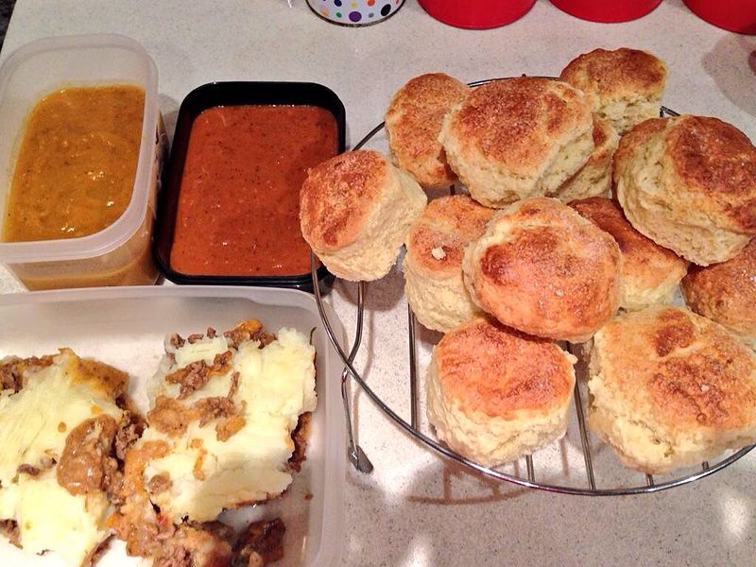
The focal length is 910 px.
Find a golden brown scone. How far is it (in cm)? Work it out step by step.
Pixel: (517, 139)
Edges: (447, 158), (591, 116)
Apparent span = √((591 − 447)² + (158 − 116)²) = 150 px
Physical span ≈ 7.6 cm
Distance from the camera = focal length × physical span / apparent span = 910 × 7.6 / 150 = 46.1 cm
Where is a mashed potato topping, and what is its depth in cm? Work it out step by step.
Pixel: (231, 423)
Edges: (171, 518), (292, 329)
Apparent span = √((292 − 171)² + (518 − 329)²) = 224 px
Physical span ≈ 12.6 cm
Distance from the camera = focal length × physical span / apparent span = 910 × 12.6 / 224 = 51.2 cm
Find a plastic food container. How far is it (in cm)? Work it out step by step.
Pixel: (243, 191)
Edges: (207, 283), (273, 83)
Apparent span = √((273 − 207)² + (283 − 83)²) = 211 px
Physical span ≈ 13.8 cm
Distance from the camera = focal length × physical span / apparent span = 910 × 13.8 / 211 = 59.5 cm
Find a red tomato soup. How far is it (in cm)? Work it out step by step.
Pixel: (248, 190)
Edges: (210, 273), (285, 107)
Apparent span = √((285 − 210)² + (273 − 107)²) = 182 px
Physical span ≈ 12.0 cm
Distance from the camera = focal length × physical span / apparent span = 910 × 12.0 / 182 = 60.0 cm
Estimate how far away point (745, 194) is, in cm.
43.5
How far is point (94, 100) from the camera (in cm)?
62.5
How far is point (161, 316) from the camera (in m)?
0.575
